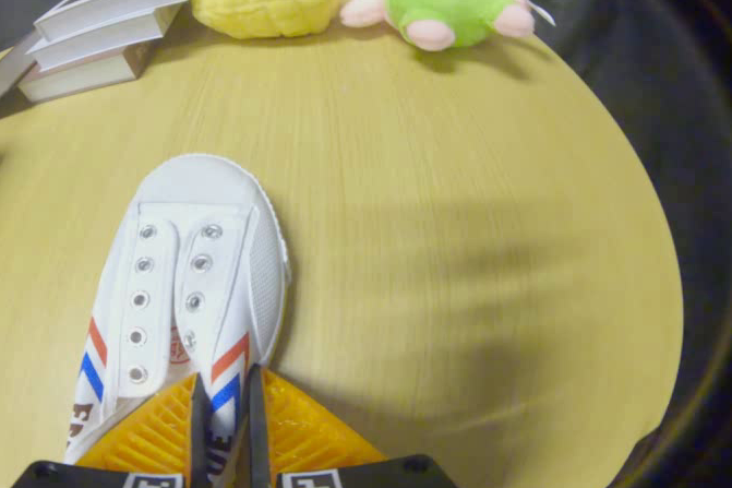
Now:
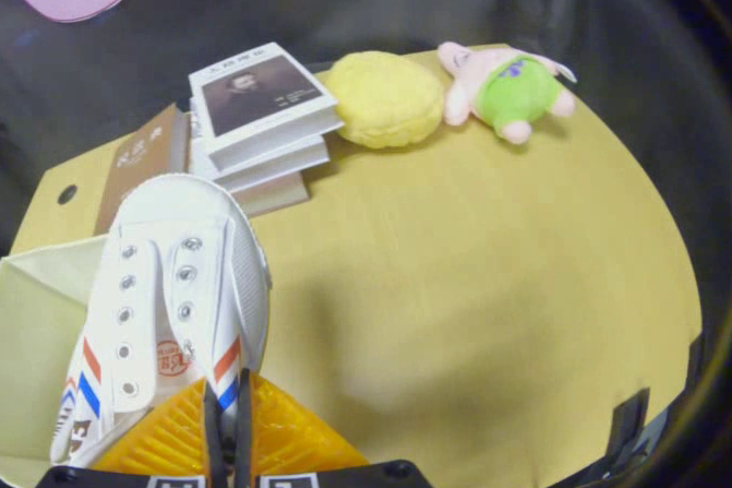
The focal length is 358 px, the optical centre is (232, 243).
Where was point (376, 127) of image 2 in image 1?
[225, 4]
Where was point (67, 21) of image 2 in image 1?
out of view
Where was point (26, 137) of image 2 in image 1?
out of view
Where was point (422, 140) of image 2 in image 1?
[299, 33]
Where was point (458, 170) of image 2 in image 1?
[324, 65]
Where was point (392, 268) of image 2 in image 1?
[158, 156]
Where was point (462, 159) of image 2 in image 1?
[338, 56]
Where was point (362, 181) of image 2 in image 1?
[195, 67]
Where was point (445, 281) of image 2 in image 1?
hidden
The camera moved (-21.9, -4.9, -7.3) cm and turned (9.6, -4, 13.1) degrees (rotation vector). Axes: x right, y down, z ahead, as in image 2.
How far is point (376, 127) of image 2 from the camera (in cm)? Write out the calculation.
In image 1: (225, 4)
Lens distortion: too large to triangulate
Depth by eye ≈ 39.6 cm
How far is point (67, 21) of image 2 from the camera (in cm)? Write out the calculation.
In image 1: out of view, so can't triangulate
Depth by eye ≈ 62.8 cm
